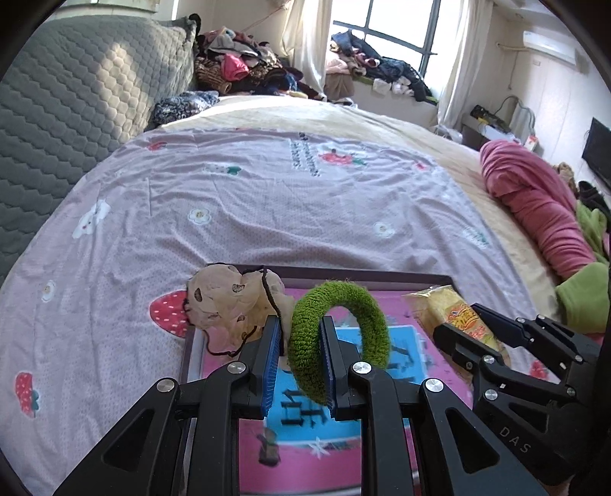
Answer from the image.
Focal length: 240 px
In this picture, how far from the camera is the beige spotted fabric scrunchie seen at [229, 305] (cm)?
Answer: 13 centimetres.
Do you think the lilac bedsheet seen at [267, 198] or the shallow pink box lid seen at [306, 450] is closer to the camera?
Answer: The shallow pink box lid.
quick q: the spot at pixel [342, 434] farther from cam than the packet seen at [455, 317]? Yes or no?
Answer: Yes.
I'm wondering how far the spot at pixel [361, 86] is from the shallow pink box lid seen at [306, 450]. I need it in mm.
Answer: 2717 millimetres.
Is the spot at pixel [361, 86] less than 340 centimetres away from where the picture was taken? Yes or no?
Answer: Yes.
